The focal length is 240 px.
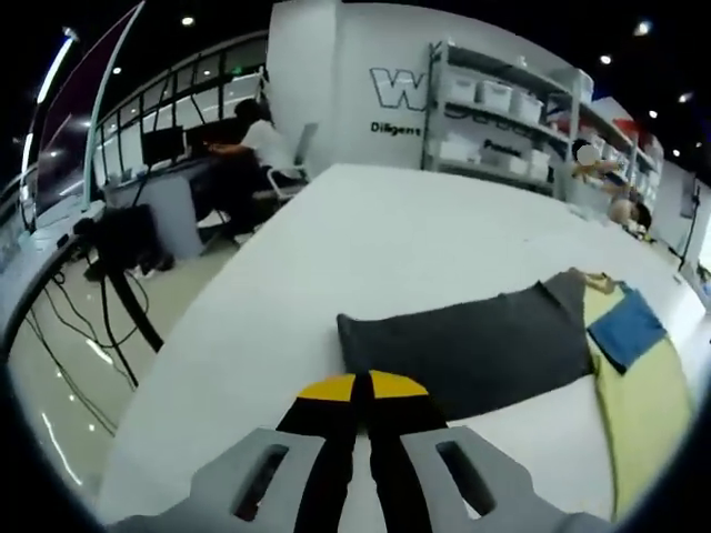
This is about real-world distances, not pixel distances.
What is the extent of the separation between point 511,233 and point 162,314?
1.770m

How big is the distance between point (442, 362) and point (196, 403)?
19.3 centimetres

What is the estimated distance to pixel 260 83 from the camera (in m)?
1.576

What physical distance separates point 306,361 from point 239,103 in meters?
2.063

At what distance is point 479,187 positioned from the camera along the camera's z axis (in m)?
0.738

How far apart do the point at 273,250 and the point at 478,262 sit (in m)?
0.284

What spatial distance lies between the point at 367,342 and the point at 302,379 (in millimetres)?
59

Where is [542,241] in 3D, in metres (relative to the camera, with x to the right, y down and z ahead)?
(0.381, -0.051, 0.384)

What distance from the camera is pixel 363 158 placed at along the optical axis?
232.8 cm

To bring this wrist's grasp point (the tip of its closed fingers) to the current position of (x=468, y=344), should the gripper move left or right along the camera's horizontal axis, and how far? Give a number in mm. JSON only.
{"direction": "right", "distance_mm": 93}

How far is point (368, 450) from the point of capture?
0.113 metres

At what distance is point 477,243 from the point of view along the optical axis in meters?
0.350

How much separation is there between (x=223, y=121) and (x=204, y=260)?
190.7 centimetres

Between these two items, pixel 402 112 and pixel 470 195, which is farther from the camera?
pixel 402 112

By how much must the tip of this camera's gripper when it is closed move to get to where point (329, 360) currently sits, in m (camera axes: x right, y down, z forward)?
(-0.022, 0.023, 0.048)

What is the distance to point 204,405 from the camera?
0.123m

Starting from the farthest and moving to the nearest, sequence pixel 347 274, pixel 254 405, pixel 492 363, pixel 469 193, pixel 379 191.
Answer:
1. pixel 469 193
2. pixel 379 191
3. pixel 347 274
4. pixel 492 363
5. pixel 254 405

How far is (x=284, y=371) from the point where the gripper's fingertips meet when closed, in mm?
72

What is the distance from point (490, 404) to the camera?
0.434 ft

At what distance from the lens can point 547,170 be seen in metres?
1.650

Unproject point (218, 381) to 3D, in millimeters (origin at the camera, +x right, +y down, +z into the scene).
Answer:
(-110, 90, 143)

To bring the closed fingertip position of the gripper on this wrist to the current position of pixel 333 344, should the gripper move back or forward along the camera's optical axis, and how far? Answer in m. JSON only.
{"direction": "forward", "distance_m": 0.062}

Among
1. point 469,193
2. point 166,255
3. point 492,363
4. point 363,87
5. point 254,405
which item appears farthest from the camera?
point 363,87

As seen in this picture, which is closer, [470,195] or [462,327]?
[462,327]

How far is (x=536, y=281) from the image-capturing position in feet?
0.870

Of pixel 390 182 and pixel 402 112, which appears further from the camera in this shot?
pixel 402 112

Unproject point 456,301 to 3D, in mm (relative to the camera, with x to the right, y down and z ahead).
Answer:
(101, 38, 234)
